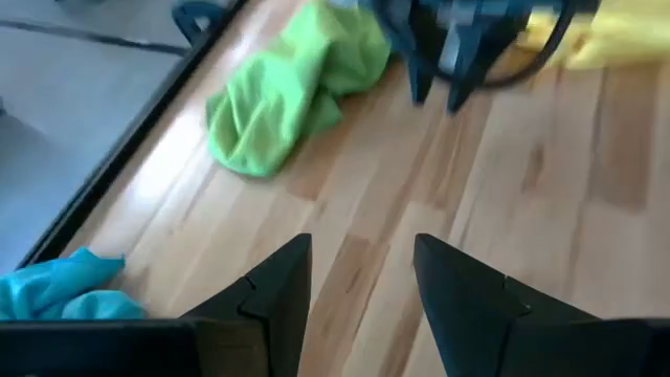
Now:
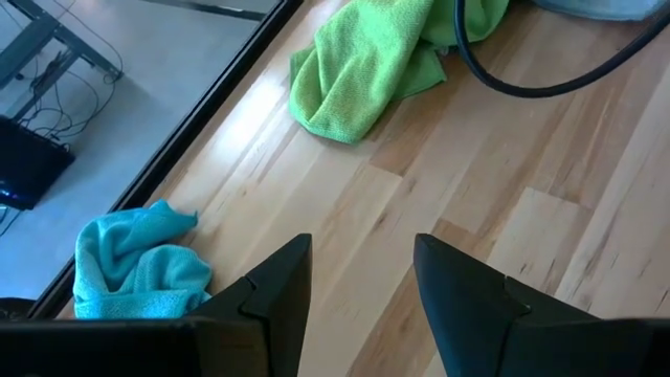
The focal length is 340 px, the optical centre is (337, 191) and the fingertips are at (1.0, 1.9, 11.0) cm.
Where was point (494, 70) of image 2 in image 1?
[379, 110]
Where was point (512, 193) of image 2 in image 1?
[399, 206]
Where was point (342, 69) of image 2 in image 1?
[254, 113]
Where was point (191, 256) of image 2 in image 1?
[122, 298]
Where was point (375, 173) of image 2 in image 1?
[291, 201]
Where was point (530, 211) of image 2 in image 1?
[412, 219]
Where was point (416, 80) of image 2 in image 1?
[318, 119]
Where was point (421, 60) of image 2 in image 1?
[321, 103]
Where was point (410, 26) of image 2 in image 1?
[310, 75]
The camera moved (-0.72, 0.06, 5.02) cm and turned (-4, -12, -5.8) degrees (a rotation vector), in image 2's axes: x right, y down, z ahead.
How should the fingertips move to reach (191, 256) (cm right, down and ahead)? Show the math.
Same point in image 1: (122, 298)
Lens distortion: small, but the parallax is too slight for a reliable depth
Estimated depth: about 30.8 cm
Right of the camera: about -13.4 cm
Down from the camera: about 5.8 cm
From the fingertips = (right, down, depth) - fingertips = (-13.4, 5.8, 30.8) - (1.0, 1.9, 11.0) = (-14.4, 3.9, 19.8) cm
Between the fingers? no
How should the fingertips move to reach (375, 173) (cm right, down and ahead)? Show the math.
Same point in image 1: (291, 201)
Lens distortion: small
With the camera's turn undone = (291, 201) rotated by (4, 12, 5.8) degrees = (363, 176)
Parallax in x = 363 - 375 = -12 px
Pixels from centre = 363 - 337 = 26 px
Depth = (focal length * move right - pixels from centre * move ahead) / parallax = (340 * (-0.72) - 26 * 5.02) / (-12) = (-244.8 - 130.52) / (-12) = -375.32 / (-12) = 31.3 cm
Right of the camera = (x - centre x) * depth / focal length = (375 - 337) * 31.3 / 340 = 3.5 cm
Down from the camera = (y - centre y) * depth / focal length = (173 - 191) * 31.3 / 340 = -1.7 cm
From the fingertips = (right, down, depth) - fingertips = (3.5, -1.7, 31.3) - (1.0, 1.9, 11.0) = (2.5, -3.6, 20.3) cm
Between the fingers? no
